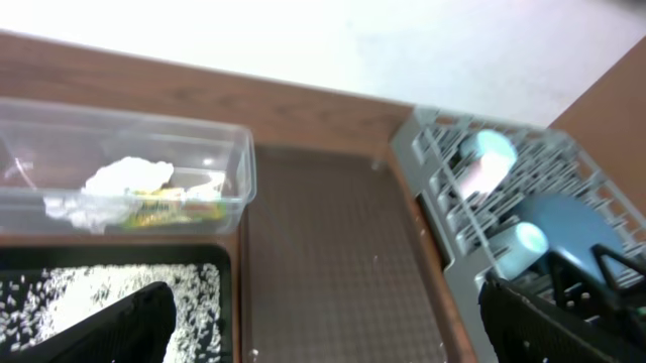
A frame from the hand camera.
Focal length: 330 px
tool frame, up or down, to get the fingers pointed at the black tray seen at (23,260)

down

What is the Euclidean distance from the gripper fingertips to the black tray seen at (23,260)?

42.4 centimetres

